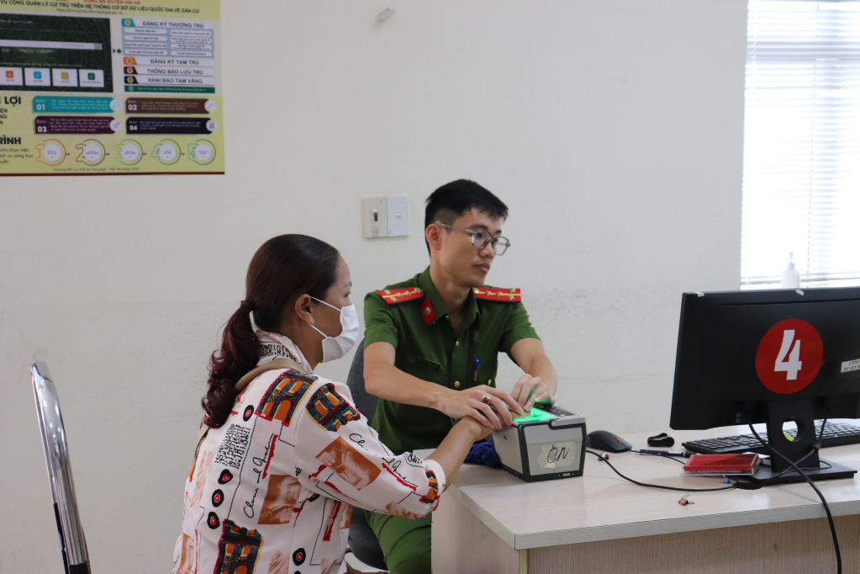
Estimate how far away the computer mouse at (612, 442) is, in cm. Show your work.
Opposite edges: (587, 437), (631, 446)
True size ≈ 11.4 cm
Size in pixels = √((631 - 587)² + (446 - 437)²) = 45 px
Focal length ≈ 700 px
Distance from the camera = focal length × true size / size in pixels = 700 × 11.4 / 45 = 177.3 cm
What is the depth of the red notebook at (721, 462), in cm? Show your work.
Opposite edges: (684, 465), (759, 464)
True size ≈ 16.5 cm
Size in pixels = √((759 - 684)² + (465 - 464)²) = 75 px
Distance from the camera = focal length × true size / size in pixels = 700 × 16.5 / 75 = 154.0 cm
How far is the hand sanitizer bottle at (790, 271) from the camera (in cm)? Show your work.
Opposite edges: (791, 251), (790, 288)
True size ≈ 16.4 cm
Size in pixels = √((791 - 790)² + (288 - 251)²) = 37 px
Distance from the camera = focal length × true size / size in pixels = 700 × 16.4 / 37 = 310.3 cm
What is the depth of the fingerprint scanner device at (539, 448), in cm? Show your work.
Opposite edges: (493, 443), (586, 443)
True size ≈ 20.1 cm
Size in pixels = 586 - 493 = 93 px
Distance from the camera = focal length × true size / size in pixels = 700 × 20.1 / 93 = 151.3 cm
